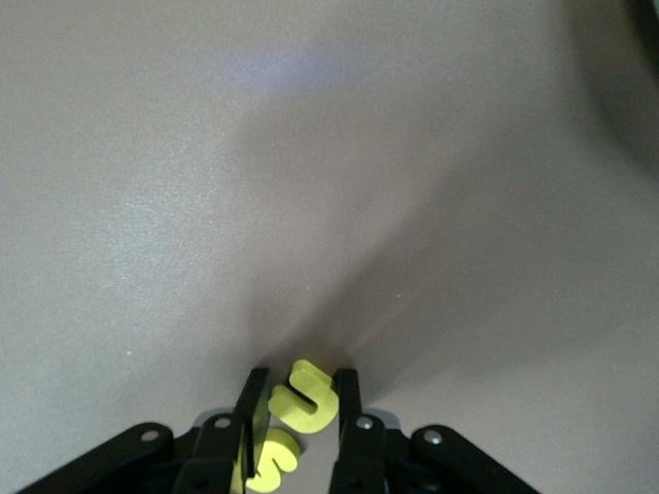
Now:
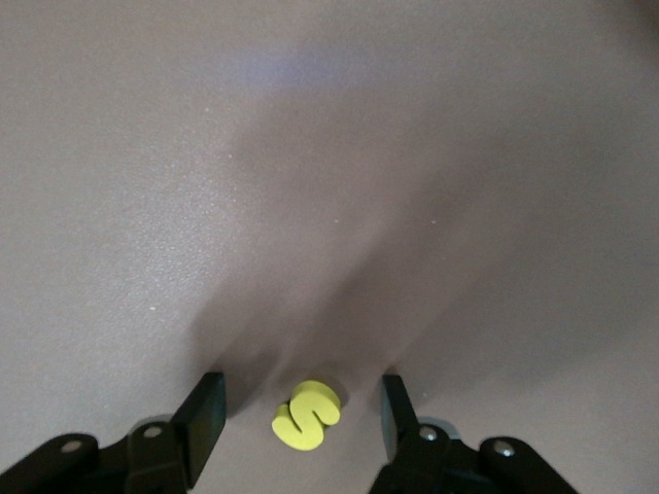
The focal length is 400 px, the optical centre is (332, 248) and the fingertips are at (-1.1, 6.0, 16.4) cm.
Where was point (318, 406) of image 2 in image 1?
[277, 453]
